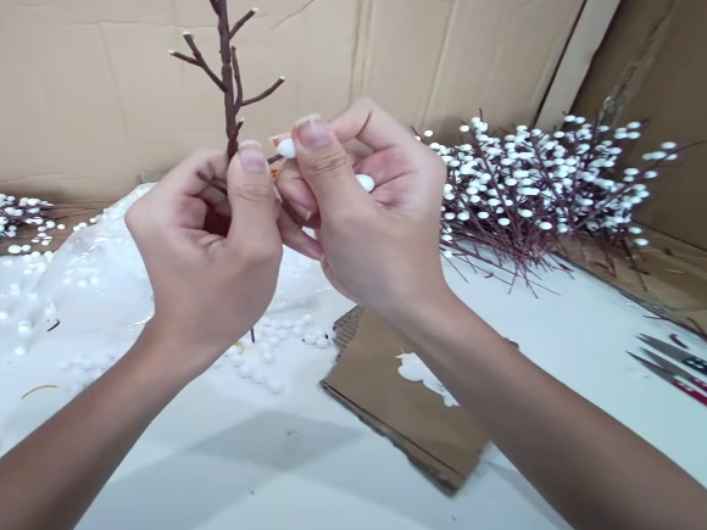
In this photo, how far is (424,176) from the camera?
0.156 m

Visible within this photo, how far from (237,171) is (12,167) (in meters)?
0.602

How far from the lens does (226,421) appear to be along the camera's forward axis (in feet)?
1.067

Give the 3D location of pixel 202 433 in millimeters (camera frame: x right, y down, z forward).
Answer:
(-112, 162, 313)

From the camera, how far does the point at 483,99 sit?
653 millimetres

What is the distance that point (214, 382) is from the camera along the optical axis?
0.349 metres

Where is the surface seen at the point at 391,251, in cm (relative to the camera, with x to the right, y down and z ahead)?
(1.3, -0.7, 15.5)

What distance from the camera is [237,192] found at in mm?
135

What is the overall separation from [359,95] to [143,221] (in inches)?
21.86

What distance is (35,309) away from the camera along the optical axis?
14.51 inches

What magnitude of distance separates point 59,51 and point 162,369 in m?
0.567

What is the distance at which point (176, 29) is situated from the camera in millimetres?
409

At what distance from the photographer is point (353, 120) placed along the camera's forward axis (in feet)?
0.495

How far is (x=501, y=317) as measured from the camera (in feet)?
1.605

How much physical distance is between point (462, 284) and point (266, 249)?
1.330 feet

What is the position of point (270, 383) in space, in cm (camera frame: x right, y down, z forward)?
(-7.2, 12.8, 36.0)
